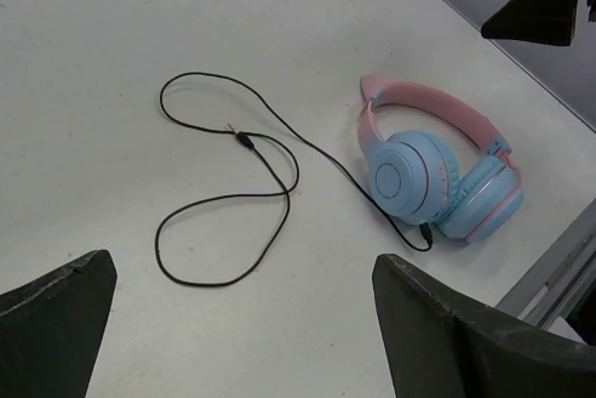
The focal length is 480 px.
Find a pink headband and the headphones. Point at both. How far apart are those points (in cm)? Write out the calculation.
Pink headband: at (382, 90), depth: about 53.2 cm
Headphones: at (417, 186), depth: about 41.5 cm
Offset across the image: about 11.3 cm
Depth offset = 53.2 - 41.5 = 11.7 cm
Straight-line distance = sqrt(offset across the image^2 + depth offset^2) = sqrt(11.3^2 + 11.7^2) = 16.3 cm
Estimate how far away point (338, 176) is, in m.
0.481
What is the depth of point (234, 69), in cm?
52.0
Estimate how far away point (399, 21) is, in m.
0.663
